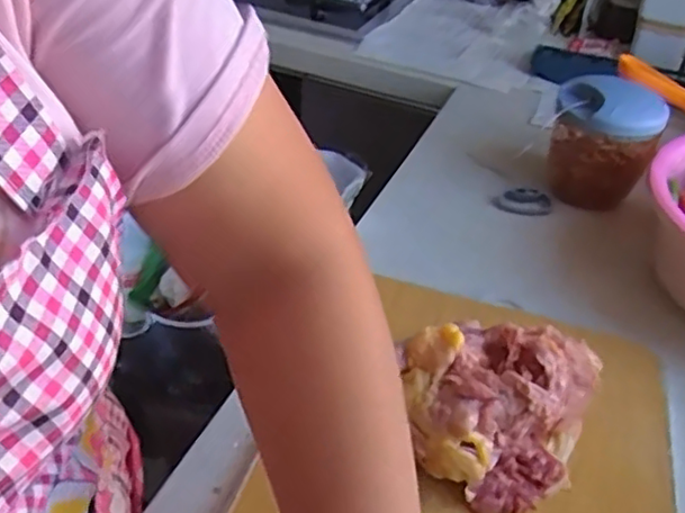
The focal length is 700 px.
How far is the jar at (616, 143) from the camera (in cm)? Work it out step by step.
Edge pixels: (604, 75), (604, 211)
Real span ≈ 16.0 cm
Span in the image = 211 - 75 = 136 px
Depth = focal length * real span / span in the image = 700 * 16.0 / 136 = 82.4 cm
